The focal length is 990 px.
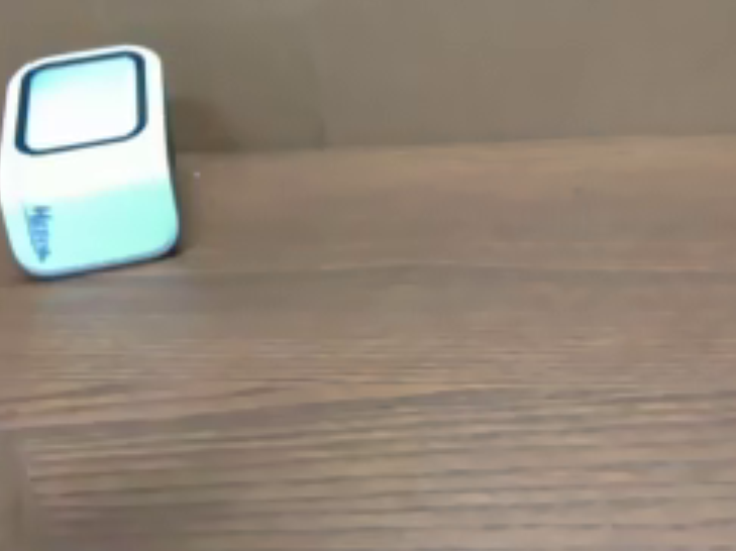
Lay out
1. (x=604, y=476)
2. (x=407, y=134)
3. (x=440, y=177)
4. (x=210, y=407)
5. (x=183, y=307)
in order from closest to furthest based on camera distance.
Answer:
(x=604, y=476) < (x=210, y=407) < (x=183, y=307) < (x=440, y=177) < (x=407, y=134)

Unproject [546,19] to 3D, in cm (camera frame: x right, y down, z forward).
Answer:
(10.9, -15.6, 58.4)

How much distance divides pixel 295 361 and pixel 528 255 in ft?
0.443

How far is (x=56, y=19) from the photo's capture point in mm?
649

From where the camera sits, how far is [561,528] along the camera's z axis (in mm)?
345

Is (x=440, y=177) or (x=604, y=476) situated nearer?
(x=604, y=476)

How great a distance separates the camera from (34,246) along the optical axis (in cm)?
53.1

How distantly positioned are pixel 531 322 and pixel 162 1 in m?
0.338

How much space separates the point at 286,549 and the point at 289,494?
2.6 centimetres

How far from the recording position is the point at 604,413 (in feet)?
1.290

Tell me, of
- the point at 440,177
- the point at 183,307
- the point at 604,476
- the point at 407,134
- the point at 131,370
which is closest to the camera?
the point at 604,476

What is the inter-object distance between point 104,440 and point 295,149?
0.968 ft

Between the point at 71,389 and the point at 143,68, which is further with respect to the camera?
the point at 143,68

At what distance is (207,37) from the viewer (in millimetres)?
636

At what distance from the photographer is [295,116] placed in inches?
25.71

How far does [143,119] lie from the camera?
21.40 inches

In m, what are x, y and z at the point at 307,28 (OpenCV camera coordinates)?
(-0.038, -0.158, 0.618)

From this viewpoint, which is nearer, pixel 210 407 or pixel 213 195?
pixel 210 407

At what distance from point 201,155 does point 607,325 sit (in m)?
0.334

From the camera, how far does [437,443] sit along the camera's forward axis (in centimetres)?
39.0

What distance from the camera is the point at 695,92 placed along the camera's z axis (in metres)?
0.590

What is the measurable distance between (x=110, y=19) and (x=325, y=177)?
180mm

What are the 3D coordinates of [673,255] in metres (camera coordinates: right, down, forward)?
(0.152, -0.010, 0.484)
